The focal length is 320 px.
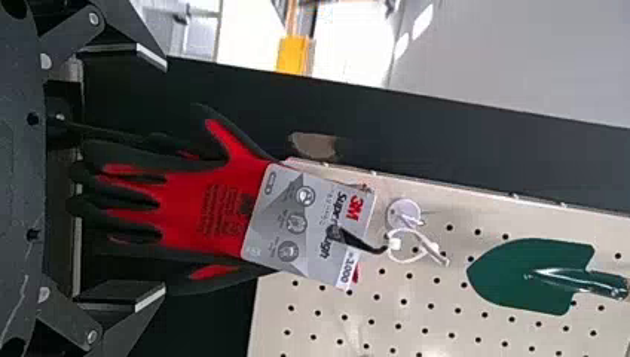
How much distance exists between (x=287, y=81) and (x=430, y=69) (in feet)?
6.743

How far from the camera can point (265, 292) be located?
0.342 metres

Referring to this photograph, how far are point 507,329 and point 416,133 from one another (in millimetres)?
233

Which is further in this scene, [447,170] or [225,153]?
[447,170]

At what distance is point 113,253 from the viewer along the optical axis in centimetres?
24.3

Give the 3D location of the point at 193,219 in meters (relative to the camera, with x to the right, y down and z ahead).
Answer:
(-0.092, 0.032, 0.242)

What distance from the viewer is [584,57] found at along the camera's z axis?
2.075 m

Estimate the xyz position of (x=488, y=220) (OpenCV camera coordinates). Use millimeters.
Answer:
(175, 44, 324)

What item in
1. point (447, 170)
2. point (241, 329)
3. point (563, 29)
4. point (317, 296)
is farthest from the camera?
point (563, 29)

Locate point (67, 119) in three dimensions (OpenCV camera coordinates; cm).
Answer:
(-28.8, -6.7, 37.0)

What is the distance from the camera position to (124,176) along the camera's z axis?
0.795 ft

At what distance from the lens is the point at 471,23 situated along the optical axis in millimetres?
2098

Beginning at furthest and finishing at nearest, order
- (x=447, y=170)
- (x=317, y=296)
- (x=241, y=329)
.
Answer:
(x=241, y=329)
(x=447, y=170)
(x=317, y=296)

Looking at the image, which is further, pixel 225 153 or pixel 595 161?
pixel 595 161

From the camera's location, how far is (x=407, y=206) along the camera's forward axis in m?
0.322

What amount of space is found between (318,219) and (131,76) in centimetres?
29.8

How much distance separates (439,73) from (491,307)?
6.890ft

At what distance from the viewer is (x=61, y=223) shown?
0.375 meters

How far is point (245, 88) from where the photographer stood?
0.373 m

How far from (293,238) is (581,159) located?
344mm

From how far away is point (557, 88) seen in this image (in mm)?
2097

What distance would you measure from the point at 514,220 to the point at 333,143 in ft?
0.676

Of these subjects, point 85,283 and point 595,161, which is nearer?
point 595,161
